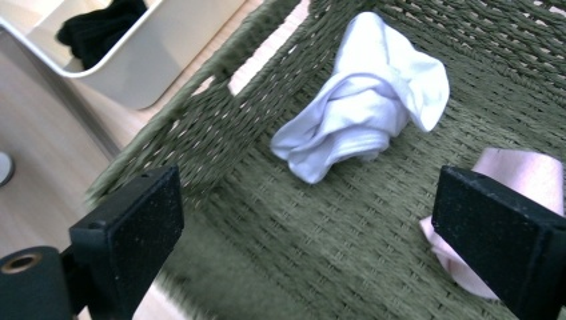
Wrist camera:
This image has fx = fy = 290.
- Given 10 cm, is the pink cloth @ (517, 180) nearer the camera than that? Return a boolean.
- false
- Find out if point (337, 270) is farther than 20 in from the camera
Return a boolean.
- false
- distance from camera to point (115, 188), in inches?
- The camera is 5.5 in from point (115, 188).
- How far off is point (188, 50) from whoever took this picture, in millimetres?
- About 268 mm.
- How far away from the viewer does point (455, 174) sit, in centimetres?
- I'd say 8.6 cm.
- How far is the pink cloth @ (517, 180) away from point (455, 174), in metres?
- 0.121 m or so.
